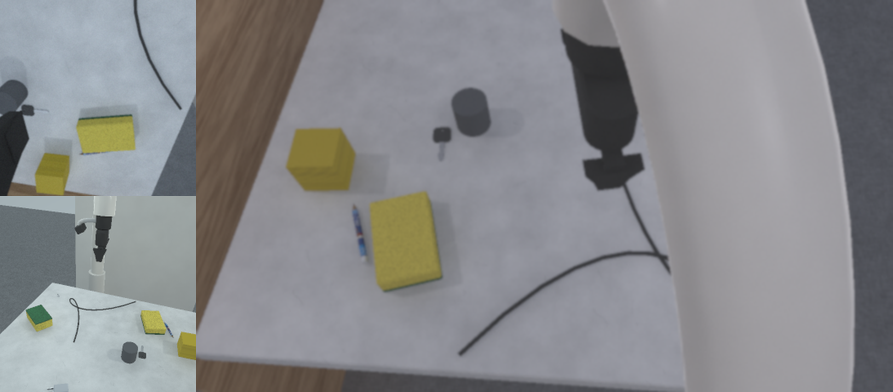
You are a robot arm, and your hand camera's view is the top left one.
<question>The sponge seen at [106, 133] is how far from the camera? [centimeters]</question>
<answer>40.0 centimeters</answer>
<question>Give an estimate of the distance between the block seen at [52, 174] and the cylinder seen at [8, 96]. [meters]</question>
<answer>0.191 meters</answer>
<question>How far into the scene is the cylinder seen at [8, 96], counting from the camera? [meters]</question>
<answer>0.355 meters</answer>
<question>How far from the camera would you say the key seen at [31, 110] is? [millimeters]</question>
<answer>423 millimeters</answer>
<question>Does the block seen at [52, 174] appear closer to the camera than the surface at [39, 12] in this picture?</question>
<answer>no</answer>
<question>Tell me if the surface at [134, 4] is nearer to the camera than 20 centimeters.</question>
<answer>no</answer>
